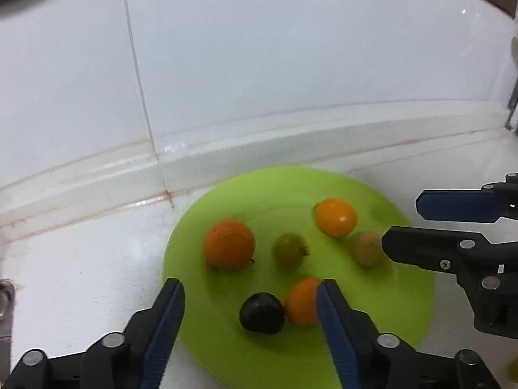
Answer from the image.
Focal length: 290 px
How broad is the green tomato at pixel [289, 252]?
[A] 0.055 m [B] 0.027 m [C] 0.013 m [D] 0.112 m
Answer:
B
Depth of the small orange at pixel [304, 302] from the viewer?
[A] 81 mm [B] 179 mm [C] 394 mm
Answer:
B
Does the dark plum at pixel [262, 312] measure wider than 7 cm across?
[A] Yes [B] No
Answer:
B
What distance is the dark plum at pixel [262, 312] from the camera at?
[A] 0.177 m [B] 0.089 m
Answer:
A
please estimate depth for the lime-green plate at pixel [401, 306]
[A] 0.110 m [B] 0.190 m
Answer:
B
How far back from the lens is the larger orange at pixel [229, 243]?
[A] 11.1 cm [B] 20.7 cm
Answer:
B
